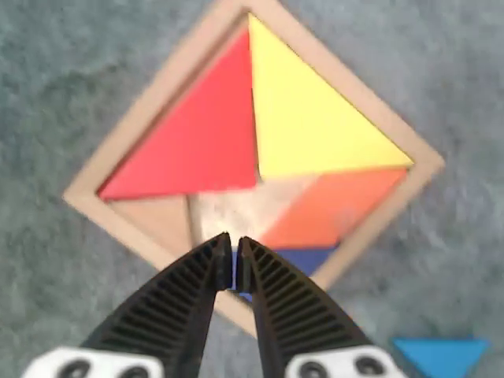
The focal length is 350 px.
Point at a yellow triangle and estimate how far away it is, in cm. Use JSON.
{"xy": [310, 130], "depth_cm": 15.7}
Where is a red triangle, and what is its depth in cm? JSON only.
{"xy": [200, 149], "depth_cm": 15.5}
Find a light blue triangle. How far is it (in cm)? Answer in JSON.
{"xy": [439, 358], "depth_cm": 17.8}
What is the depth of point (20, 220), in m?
0.164
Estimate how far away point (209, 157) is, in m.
0.156
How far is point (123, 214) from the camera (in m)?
0.160
